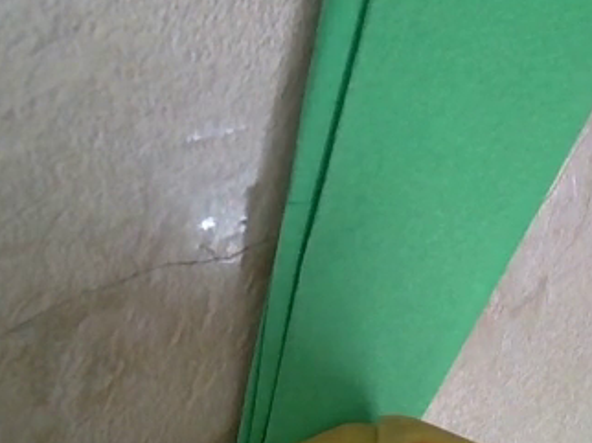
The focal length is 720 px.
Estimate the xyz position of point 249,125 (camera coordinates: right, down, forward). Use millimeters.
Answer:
(-5, -10, 74)

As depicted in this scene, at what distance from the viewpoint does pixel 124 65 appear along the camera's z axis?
0.214ft

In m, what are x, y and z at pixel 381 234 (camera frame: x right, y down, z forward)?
(0.010, 0.001, 0.085)

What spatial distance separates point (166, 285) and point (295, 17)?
0.099 feet

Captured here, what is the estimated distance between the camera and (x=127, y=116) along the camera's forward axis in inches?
2.62

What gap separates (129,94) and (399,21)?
0.031m

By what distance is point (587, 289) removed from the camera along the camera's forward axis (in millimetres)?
117

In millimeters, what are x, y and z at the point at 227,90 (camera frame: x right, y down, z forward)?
(-7, -13, 71)

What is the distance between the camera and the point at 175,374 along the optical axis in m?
0.077

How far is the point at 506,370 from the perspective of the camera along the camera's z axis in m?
0.109

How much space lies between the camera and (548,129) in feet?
0.321

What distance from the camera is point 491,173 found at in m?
0.093

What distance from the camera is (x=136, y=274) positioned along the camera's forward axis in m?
0.071

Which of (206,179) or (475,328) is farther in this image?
(475,328)

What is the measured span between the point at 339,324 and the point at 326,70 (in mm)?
30

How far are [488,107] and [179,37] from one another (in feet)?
0.136

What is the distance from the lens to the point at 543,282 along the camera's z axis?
4.28 inches

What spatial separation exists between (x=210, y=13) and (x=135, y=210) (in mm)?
20

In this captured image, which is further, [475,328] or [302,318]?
[475,328]
